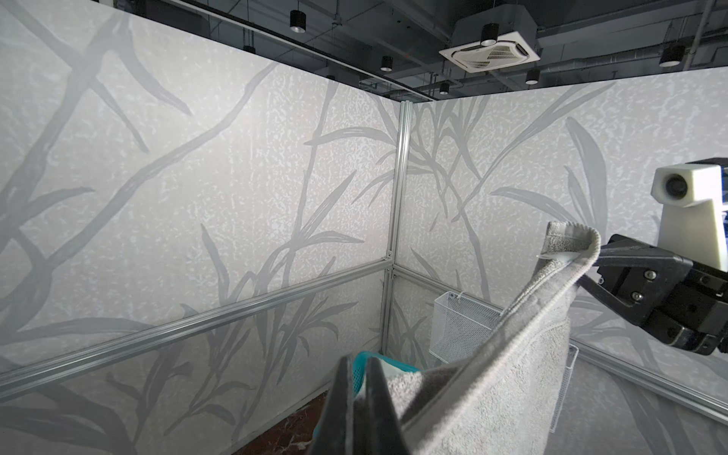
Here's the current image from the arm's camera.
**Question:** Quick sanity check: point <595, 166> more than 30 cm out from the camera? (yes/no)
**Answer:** yes

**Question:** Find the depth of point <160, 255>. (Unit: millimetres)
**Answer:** 524 mm

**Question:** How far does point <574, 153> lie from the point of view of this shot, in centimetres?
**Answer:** 60.9 cm

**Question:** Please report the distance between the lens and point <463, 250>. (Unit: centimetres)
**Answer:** 83.4 cm

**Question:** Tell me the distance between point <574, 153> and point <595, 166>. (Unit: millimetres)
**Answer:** 50 mm

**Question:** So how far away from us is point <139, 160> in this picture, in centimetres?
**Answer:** 47.0 cm

